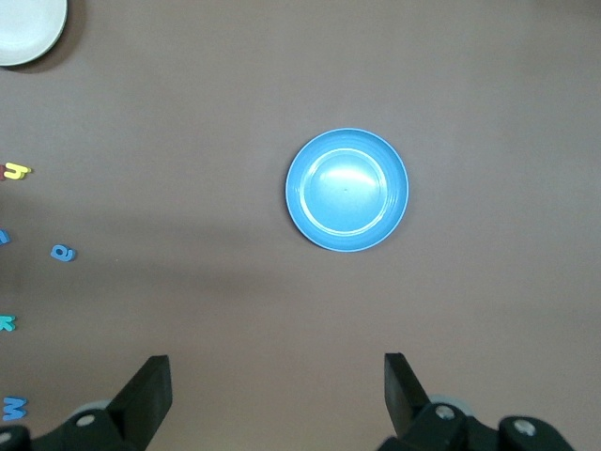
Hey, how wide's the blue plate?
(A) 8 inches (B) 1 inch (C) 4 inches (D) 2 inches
(A)

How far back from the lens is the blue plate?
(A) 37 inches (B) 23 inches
(B)

